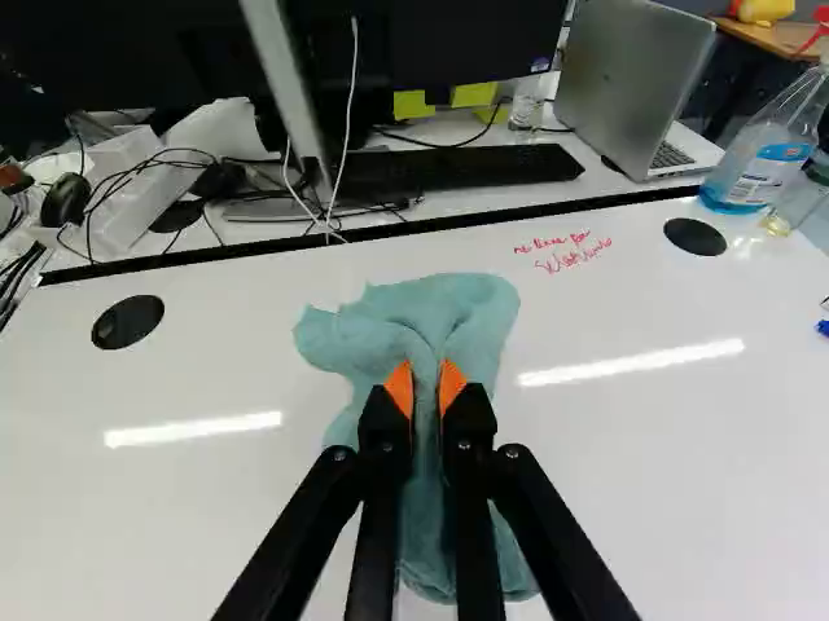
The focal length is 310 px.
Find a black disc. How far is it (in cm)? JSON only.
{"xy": [697, 238], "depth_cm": 47.0}
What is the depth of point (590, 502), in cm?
27.4
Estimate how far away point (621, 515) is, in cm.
26.8
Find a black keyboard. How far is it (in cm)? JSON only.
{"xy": [376, 175], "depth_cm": 52.7}
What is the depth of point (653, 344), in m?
0.366
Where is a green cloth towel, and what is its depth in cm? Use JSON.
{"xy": [343, 342], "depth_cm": 18.9}
